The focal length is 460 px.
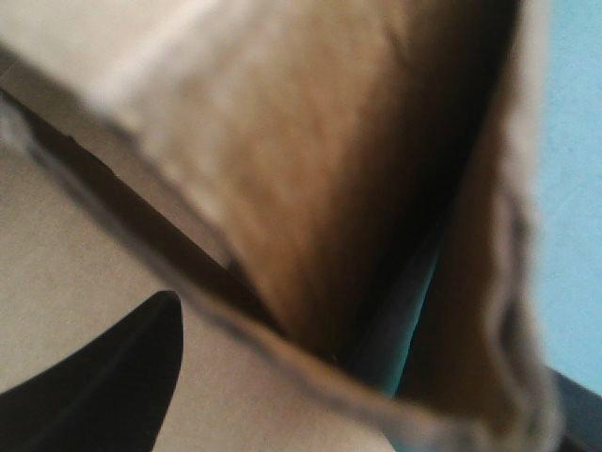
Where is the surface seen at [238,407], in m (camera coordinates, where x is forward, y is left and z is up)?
(0.205, 0.027, -0.089)

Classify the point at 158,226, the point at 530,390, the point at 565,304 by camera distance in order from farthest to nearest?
1. the point at 158,226
2. the point at 565,304
3. the point at 530,390

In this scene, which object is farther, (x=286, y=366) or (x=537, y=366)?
(x=286, y=366)

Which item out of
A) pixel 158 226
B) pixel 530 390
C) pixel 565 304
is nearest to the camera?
pixel 530 390

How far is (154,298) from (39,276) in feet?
0.54

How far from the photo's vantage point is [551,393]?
0.08m

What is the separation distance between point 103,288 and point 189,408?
0.240 feet

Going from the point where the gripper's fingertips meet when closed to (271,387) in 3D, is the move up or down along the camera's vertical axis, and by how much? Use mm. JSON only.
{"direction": "down", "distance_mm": 49}

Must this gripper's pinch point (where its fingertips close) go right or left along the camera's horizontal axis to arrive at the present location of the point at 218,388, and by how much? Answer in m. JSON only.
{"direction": "left", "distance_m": 0.038}

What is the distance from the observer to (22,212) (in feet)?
0.84

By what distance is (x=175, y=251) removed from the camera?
0.756 ft

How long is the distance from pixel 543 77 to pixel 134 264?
0.22 metres

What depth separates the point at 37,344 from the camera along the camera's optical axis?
0.23m

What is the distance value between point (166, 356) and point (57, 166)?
0.18 m

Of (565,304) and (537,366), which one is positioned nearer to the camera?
(537,366)

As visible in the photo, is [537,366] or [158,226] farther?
[158,226]

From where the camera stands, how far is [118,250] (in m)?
0.24

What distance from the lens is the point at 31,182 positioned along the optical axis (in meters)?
0.26

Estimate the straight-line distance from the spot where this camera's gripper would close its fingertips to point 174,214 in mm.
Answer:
137

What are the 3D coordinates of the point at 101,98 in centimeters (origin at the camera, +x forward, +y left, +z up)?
(26.8, 11.3, 6.0)

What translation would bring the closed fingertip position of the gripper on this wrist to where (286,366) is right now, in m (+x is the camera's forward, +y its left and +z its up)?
(0.083, 0.007, -0.039)

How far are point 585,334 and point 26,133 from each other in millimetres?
296

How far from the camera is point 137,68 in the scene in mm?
269

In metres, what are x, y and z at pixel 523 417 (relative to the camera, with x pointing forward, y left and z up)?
(0.074, -0.035, -0.034)

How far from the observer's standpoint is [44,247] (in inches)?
9.68

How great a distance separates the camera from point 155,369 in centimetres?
10.2

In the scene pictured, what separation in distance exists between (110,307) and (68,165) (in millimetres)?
82
